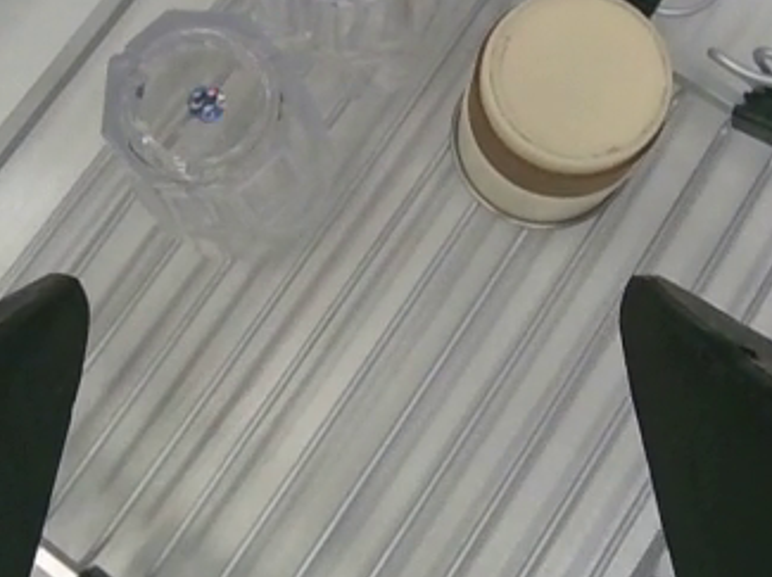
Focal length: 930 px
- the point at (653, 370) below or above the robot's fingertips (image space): below
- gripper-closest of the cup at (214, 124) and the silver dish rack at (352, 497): the cup
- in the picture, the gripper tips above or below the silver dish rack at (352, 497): above
